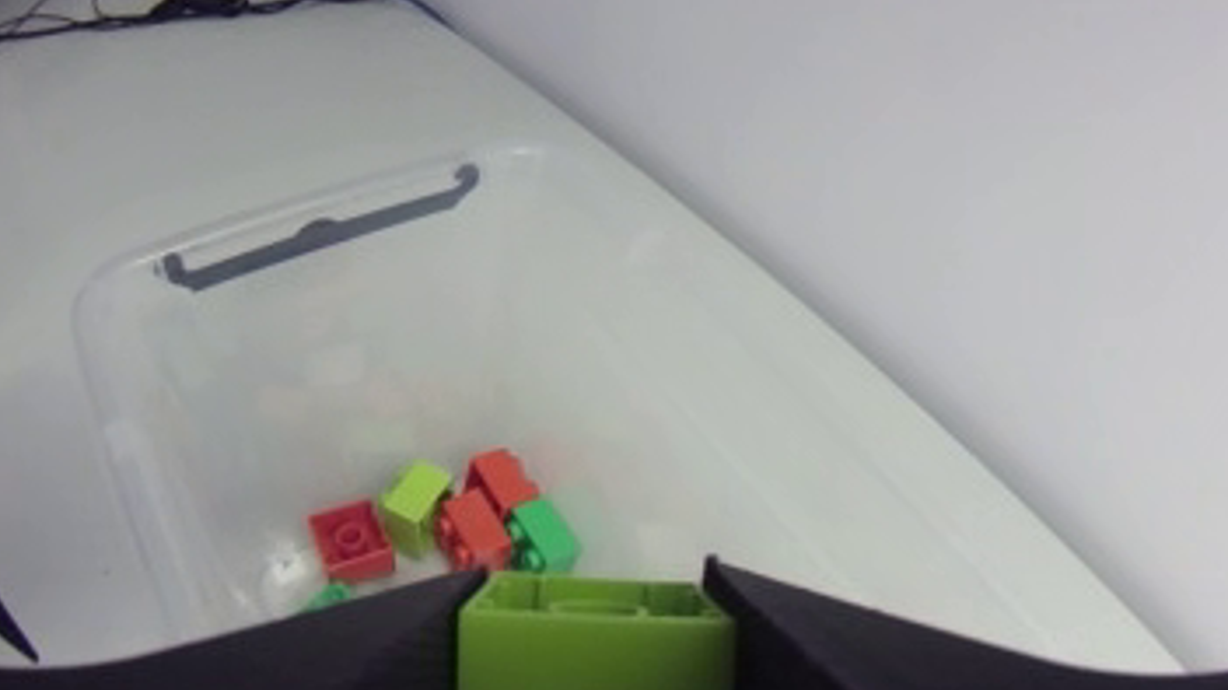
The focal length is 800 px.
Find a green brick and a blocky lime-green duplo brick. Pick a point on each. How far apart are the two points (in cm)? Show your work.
Green brick: at (421, 485), depth ≈ 35.1 cm
Blocky lime-green duplo brick: at (593, 656), depth ≈ 9.1 cm
Difference in the image plane ≈ 8.3 cm
Depth difference = 35.1 − 9.1 = 26.0 cm
Straight-line distance = √(difference in the image plane² + depth difference²) = √(8.3² + 26.0²) = 27.3 cm
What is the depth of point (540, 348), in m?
0.33
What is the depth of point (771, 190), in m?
0.54
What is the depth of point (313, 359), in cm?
29.2
